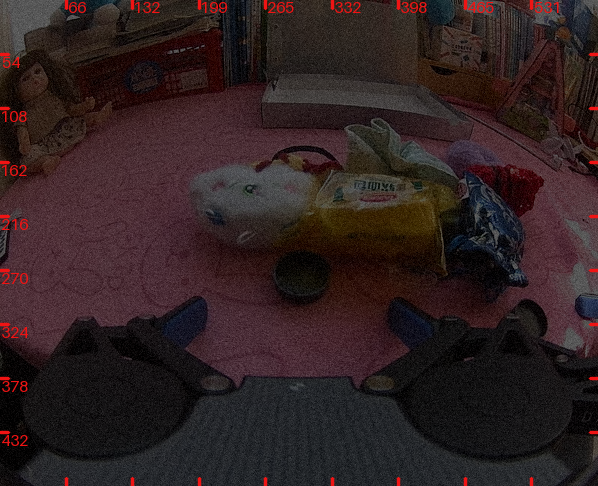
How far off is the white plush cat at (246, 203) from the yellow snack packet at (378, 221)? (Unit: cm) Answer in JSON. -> {"answer_cm": 7.7}
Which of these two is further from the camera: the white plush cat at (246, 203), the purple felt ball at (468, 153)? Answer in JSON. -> {"answer": "purple felt ball"}
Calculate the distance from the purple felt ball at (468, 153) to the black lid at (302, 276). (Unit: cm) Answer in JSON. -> {"answer_cm": 21.7}
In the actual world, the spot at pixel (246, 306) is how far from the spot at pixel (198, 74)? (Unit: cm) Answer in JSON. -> {"answer_cm": 54.2}
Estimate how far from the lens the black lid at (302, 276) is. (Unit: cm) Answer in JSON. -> {"answer_cm": 16.4}
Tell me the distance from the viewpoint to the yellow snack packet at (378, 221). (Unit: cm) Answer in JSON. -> {"answer_cm": 14.8}
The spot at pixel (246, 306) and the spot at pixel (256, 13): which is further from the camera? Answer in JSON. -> {"answer": "spot at pixel (256, 13)"}
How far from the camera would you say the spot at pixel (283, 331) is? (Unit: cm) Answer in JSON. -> {"answer_cm": 14.6}
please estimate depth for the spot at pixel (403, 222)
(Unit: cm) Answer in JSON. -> {"answer_cm": 14.5}
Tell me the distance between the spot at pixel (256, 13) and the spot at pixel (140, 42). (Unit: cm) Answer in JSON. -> {"answer_cm": 24.2}
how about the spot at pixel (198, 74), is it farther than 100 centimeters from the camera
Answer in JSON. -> {"answer": false}
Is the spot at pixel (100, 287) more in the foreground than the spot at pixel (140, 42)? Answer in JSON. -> {"answer": true}
